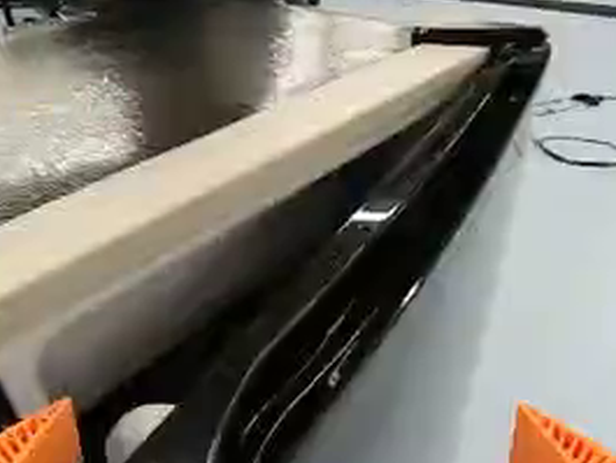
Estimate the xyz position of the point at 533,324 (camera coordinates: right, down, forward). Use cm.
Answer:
(55.4, 23.3, 135.2)

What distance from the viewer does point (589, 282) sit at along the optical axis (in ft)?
4.918

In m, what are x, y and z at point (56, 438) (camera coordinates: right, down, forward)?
(-0.075, 0.062, 0.159)

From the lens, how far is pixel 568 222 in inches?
69.70

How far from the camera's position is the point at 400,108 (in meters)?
0.367

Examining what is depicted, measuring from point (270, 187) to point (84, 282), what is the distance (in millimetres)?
107

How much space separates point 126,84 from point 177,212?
183 millimetres

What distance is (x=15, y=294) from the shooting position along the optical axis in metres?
0.199

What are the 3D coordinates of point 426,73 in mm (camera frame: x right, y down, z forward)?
(82, -107, 399)

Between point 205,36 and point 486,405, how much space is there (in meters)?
0.948

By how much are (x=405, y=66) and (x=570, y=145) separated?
208.5cm

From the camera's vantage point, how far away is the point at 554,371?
3.993ft

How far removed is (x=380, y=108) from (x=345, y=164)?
0.044 meters

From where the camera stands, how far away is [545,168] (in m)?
2.083

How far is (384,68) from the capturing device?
0.410 metres

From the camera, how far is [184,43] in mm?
483

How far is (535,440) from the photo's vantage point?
164mm
